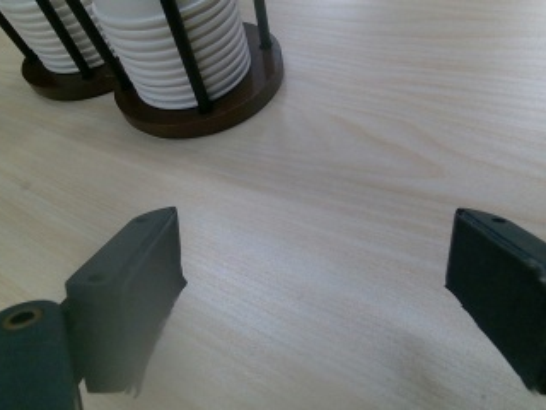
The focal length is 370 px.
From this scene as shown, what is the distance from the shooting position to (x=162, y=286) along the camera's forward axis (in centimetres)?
9.1

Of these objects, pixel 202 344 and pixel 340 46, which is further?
pixel 340 46

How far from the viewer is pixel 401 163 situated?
17.5cm

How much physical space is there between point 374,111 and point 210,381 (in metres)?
0.15

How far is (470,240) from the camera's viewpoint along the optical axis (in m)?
0.09

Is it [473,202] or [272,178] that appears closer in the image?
[473,202]

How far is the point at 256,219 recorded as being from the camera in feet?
0.56

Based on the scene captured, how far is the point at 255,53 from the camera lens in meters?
0.23

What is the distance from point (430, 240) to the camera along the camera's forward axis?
15.0cm

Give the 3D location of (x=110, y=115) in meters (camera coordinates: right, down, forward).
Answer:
(-0.103, -0.057, 0.236)

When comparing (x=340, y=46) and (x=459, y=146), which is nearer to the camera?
(x=459, y=146)

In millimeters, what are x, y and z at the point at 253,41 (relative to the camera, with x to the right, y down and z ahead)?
(-13, -105, 238)

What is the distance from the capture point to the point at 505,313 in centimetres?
7.5

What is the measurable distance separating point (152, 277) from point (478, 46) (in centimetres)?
22.9

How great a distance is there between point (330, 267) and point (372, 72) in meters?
0.13

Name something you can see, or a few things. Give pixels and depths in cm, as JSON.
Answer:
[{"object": "ribbed cup stacks", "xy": [176, 52], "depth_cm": 18.0}]

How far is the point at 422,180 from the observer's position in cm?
16.8

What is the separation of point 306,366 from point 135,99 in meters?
0.18
